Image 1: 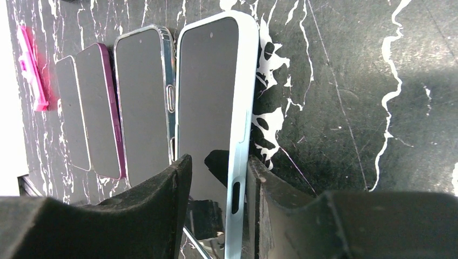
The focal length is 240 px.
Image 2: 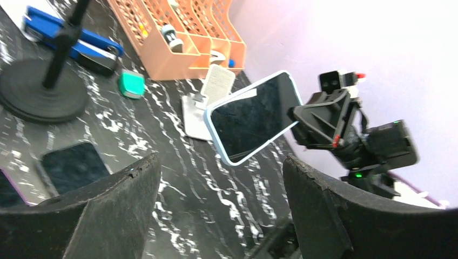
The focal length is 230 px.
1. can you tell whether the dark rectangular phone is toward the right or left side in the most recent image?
left
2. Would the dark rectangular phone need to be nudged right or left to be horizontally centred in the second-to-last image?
right
